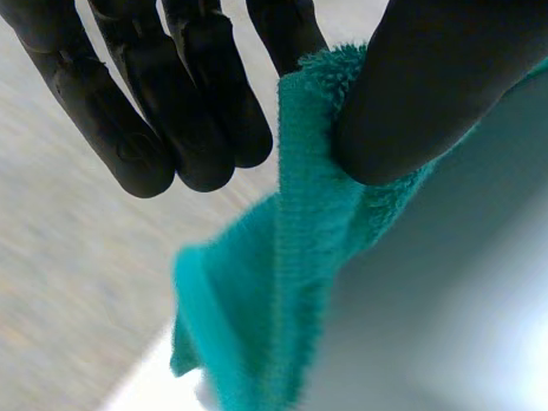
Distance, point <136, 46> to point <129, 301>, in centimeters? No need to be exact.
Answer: 54
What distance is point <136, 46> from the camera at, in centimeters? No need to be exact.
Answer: 12
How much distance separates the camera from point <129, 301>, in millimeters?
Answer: 607
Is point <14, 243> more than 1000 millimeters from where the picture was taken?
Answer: no
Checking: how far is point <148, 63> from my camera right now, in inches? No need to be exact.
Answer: 5
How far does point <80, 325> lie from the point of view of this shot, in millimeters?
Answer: 578
